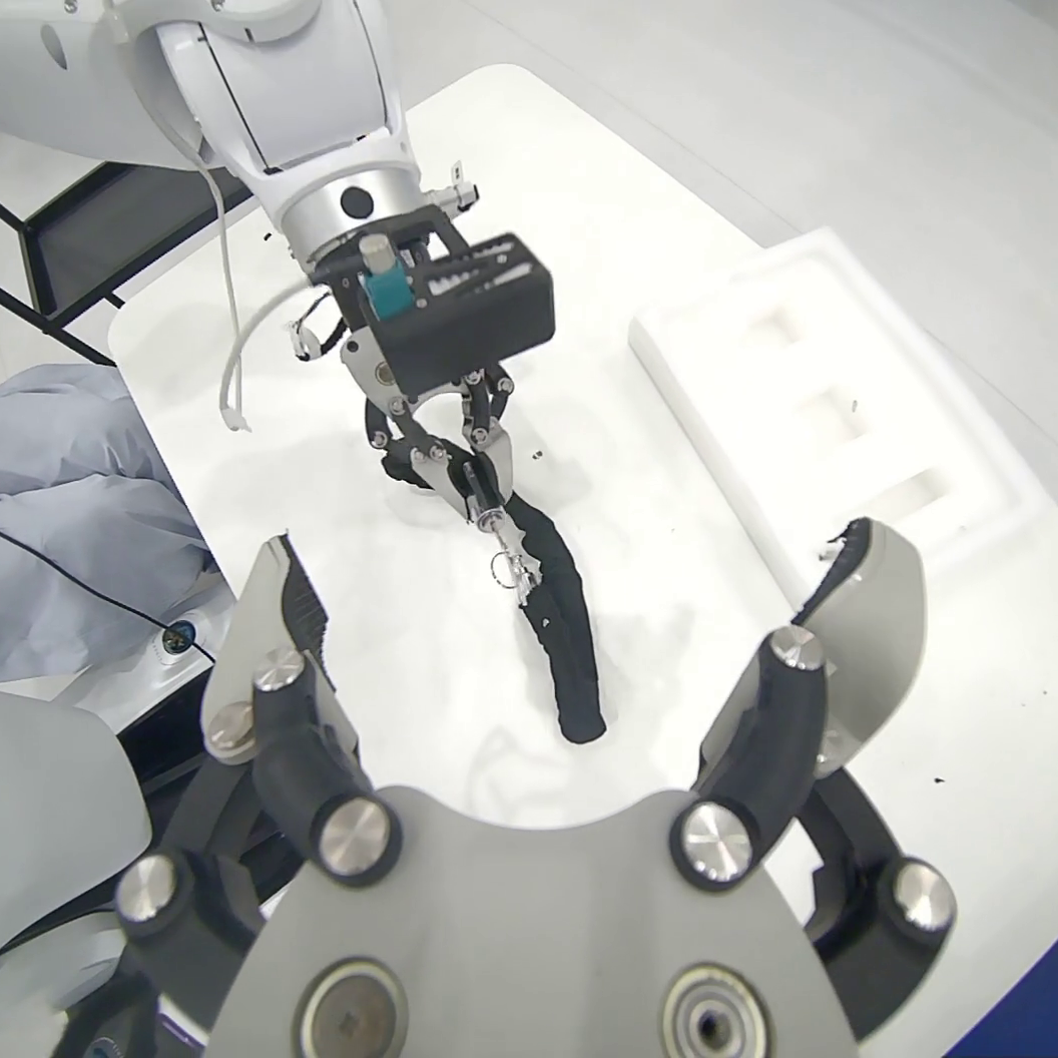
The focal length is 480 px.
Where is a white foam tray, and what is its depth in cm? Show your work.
Position in the image: (822, 409)
Endpoints: (741, 265), (933, 573)
Size in the image = sqrt((933 - 741)**2 + (573 - 265)**2) = 363 px
Physical size ~ 30.3 cm
Depth = focal length * physical size / size in the image = 480 * 30.3 / 363 = 40.1 cm
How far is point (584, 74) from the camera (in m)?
1.334
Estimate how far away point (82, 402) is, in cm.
60.8
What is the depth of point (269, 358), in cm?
48.1
